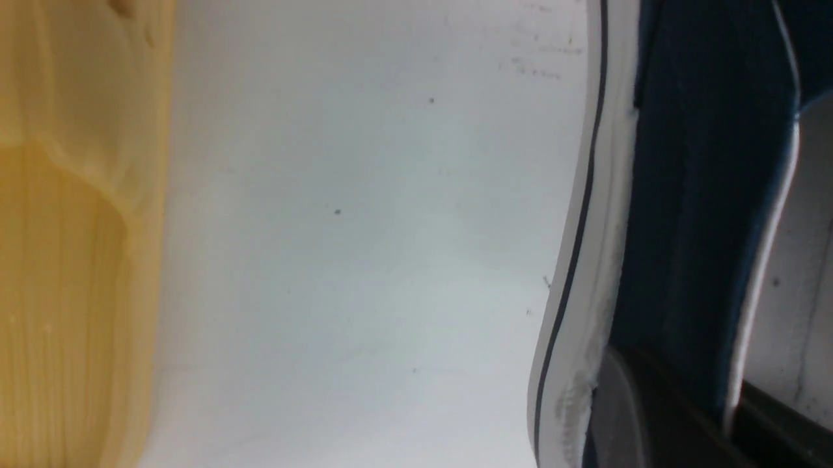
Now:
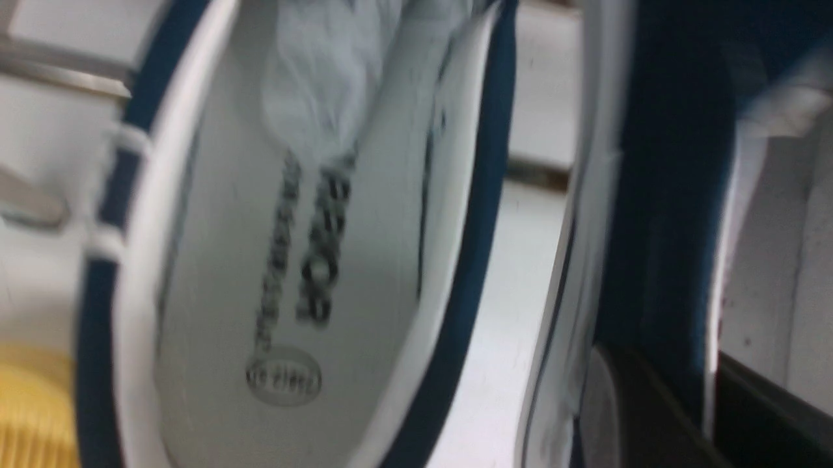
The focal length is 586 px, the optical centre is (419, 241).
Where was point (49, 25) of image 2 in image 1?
out of view
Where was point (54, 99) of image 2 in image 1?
out of view
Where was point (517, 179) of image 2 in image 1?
out of view
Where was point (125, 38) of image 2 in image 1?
out of view
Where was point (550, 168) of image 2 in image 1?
out of view
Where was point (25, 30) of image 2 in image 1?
out of view
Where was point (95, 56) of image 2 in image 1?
out of view
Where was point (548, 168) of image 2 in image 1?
out of view
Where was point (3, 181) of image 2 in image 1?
out of view
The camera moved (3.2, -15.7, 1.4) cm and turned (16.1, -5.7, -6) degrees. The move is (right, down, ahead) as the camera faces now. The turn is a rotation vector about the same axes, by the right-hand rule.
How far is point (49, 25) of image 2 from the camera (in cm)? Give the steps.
Same point in image 1: out of view, so can't triangulate
Depth by eye: about 24.0 cm
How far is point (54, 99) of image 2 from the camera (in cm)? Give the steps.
Same point in image 1: out of view, so can't triangulate
Depth by eye: about 23.7 cm
